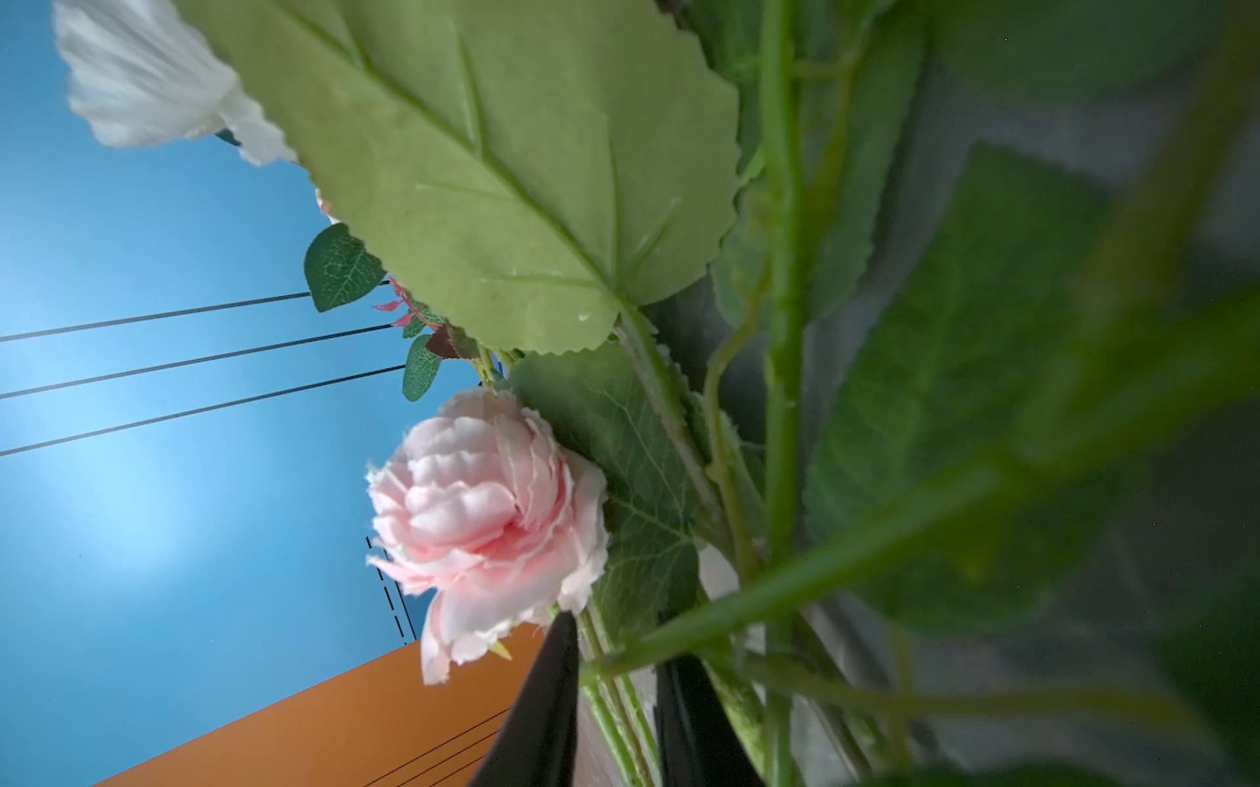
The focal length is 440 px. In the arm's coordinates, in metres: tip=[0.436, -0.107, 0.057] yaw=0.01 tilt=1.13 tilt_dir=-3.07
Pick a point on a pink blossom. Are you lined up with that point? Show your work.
Pink blossom: pixel (487, 501)
Where the gripper would land if it went straight down: (688, 593)
Gap right in the picture ≈ -0.028 m
Gap up in the picture ≈ 0.018 m
Picture right, in the arm's axes = (cos(yaw), sin(yaw)) = (cos(0.01), sin(0.01)) = (1.000, 0.010)
Picture up, in the arm's axes = (-sin(yaw), cos(yaw)) = (-0.010, 1.000)
Move = gap right × picture right + gap up × picture up = -0.028 × (1.000, 0.010) + 0.018 × (-0.010, 1.000) = (-0.028, 0.018) m
Target = tip + move = (0.436, -0.107) + (-0.028, 0.018) = (0.408, -0.089) m
Length of the move = √((-0.028)² + 0.018²) = 0.033 m
Lined up (within 0.02 m)? 0.033 ≥ 0.02, so no
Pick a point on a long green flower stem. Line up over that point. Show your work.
Long green flower stem: pixel (755, 667)
Where the gripper would land if it went straight down: (688, 593)
Gap right in the picture ≈ 0.020 m
Gap up in the picture ≈ 0.002 m
Picture right, in the arm's axes = (cos(yaw), sin(yaw)) = (cos(0.01), sin(0.01)) = (1.000, 0.010)
Picture up, in the arm's axes = (-sin(yaw), cos(yaw)) = (-0.010, 1.000)
Move = gap right × picture right + gap up × picture up = 0.020 × (1.000, 0.010) + 0.002 × (-0.010, 1.000) = (0.020, 0.002) m
Target = tip + move = (0.436, -0.107) + (0.020, 0.002) = (0.456, -0.105) m
Length of the move = √(0.020² + 0.002²) = 0.02010 m
Lined up already (within 0.02 m)? 0.02010 ≥ 0.02, so no
